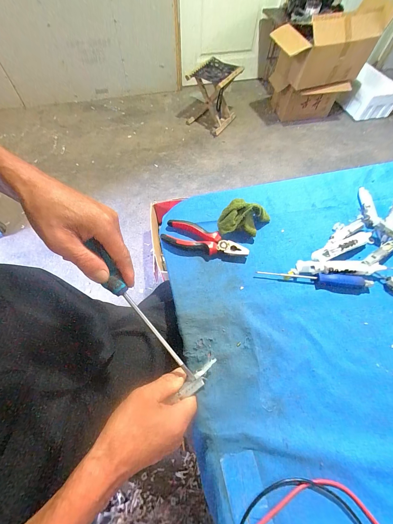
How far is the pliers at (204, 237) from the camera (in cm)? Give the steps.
Edge pixels: (164, 234), (246, 257)
Actual size parallel to the image plane ~ 15.7 cm
Apparent size = sqrt((246 - 164)**2 + (257 - 234)**2) = 85 px
Focal length ~ 230 px
Distance from the camera = focal length * actual size / apparent size = 230 * 15.7 / 85 = 42.5 cm
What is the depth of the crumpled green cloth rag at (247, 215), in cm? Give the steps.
Edge pixels: (217, 220), (270, 220)
Actual size parallel to the image plane ~ 9.7 cm
Apparent size = 270 - 217 = 53 px
Distance from the camera = focal length * actual size / apparent size = 230 * 9.7 / 53 = 42.1 cm
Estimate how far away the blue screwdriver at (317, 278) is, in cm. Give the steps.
Edge pixels: (256, 274), (374, 283)
Actual size parallel to the image plane ~ 20.1 cm
Apparent size = sqrt((374 - 256)**2 + (283 - 274)**2) = 118 px
Distance from the camera = focal length * actual size / apparent size = 230 * 20.1 / 118 = 39.2 cm
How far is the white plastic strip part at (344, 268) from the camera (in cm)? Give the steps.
Edge pixels: (291, 269), (386, 269)
Actual size parallel to the image plane ~ 16.4 cm
Apparent size = 386 - 291 = 95 px
Distance from the camera = focal length * actual size / apparent size = 230 * 16.4 / 95 = 39.7 cm
